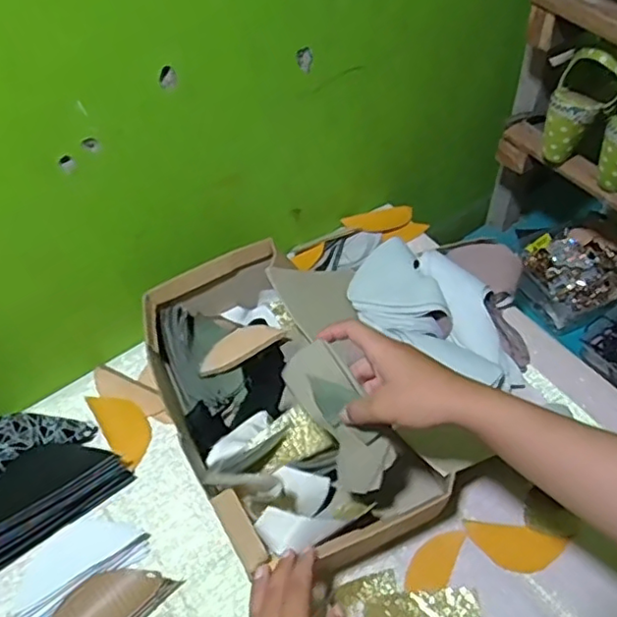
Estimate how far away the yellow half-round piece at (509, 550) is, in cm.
61.9
